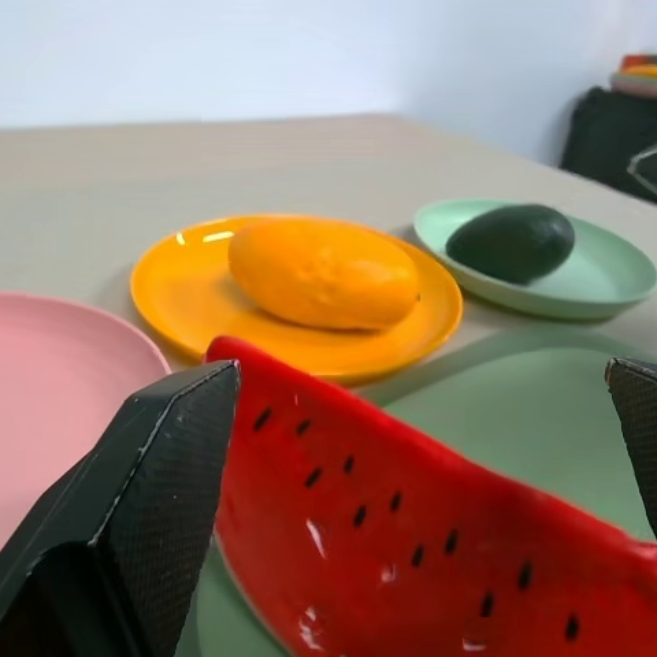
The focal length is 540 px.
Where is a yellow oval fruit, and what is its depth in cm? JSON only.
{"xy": [316, 273], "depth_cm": 28.6}
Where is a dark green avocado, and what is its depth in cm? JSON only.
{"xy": [515, 245], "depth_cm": 38.4}
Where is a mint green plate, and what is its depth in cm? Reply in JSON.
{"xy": [605, 277], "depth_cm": 42.8}
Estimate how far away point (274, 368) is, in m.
0.15
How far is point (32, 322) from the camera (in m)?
0.26
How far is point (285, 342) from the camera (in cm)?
29.0
